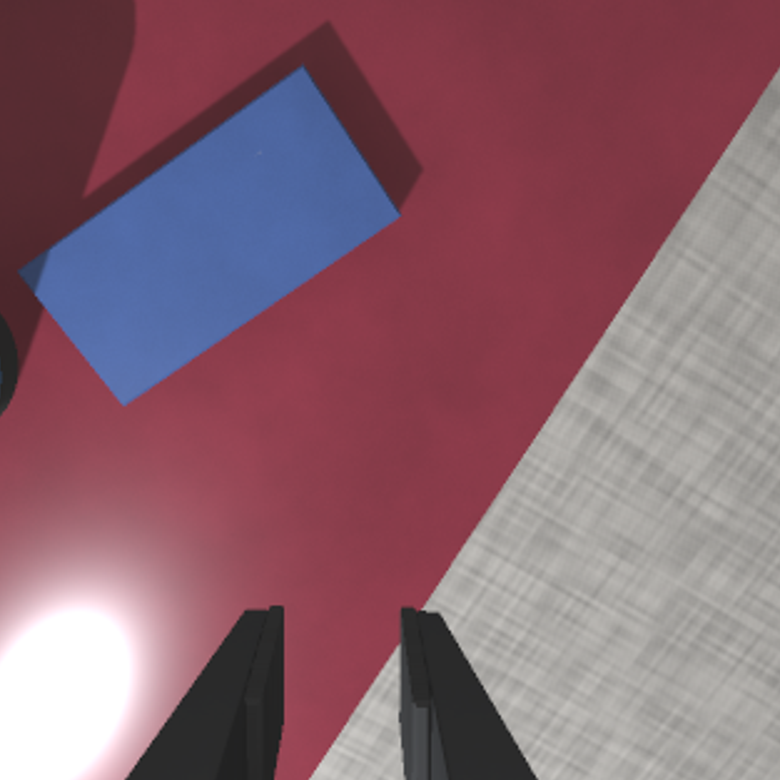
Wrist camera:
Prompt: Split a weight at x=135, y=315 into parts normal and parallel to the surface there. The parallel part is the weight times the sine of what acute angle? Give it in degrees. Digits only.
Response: 0

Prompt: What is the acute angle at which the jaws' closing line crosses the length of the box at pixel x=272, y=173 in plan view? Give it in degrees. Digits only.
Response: 34

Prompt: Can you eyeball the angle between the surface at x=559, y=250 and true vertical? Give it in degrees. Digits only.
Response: 90

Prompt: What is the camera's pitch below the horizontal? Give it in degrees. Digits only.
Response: 73

